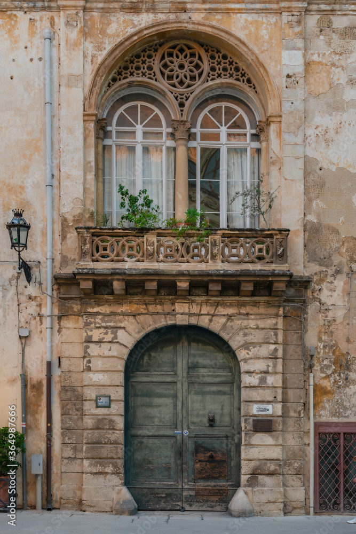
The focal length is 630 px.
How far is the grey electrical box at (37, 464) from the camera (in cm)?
1087.5
